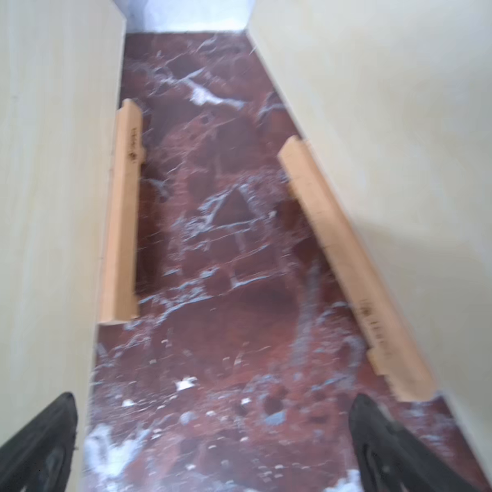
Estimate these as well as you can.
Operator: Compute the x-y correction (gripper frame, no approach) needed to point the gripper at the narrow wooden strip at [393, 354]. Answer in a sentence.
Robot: It's 11.7 centimeters to the right and 4.9 centimeters down in the gripper's frame.
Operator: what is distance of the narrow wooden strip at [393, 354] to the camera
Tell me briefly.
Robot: Roughly 17.9 centimeters from the viewpoint.
